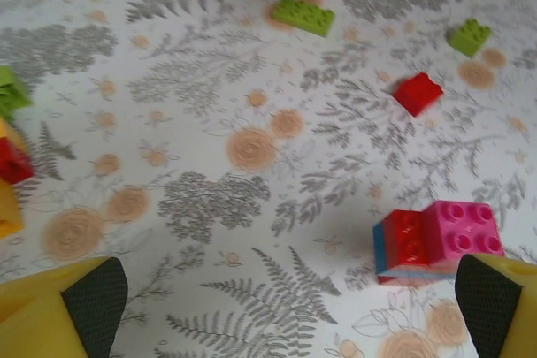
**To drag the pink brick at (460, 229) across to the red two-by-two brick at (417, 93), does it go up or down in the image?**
Up.

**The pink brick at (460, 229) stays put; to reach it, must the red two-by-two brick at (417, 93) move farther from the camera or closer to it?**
Closer.

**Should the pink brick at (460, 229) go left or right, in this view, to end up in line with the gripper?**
Left.

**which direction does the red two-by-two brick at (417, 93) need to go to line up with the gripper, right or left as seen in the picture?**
Left.

